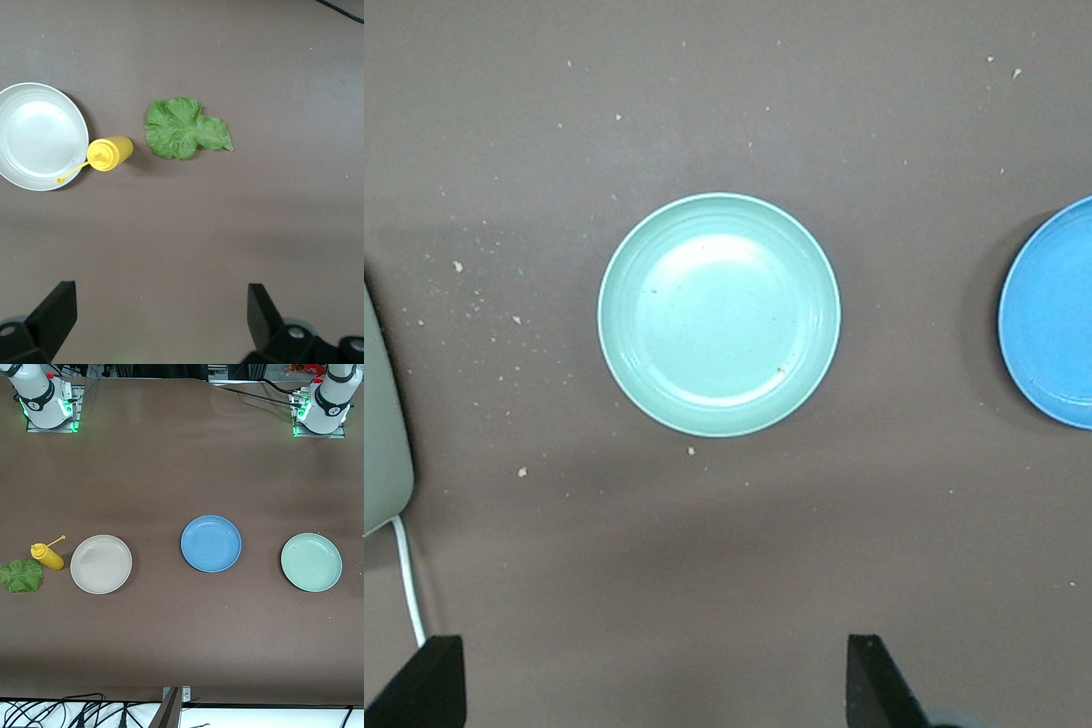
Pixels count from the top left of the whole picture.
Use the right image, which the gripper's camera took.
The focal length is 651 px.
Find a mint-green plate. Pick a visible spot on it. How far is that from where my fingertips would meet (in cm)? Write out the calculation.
Where the fingertips would meet: at (658, 649), depth ~ 16.4 cm
Mint-green plate: at (719, 315), depth ~ 54.6 cm
Forward = object depth - fingertip depth = 54.6 - 16.4 = 38.2 cm
Right of the fingertips ~ 2.8 cm
Down from the fingertips ~ -13.7 cm
Total distance = sqrt(forward**2 + right**2 + down**2) = sqrt(38.2**2 + 2.8**2 + (-13.7)**2) = 40.7 cm
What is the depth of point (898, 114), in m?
0.525
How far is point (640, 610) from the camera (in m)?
0.597
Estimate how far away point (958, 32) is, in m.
0.515
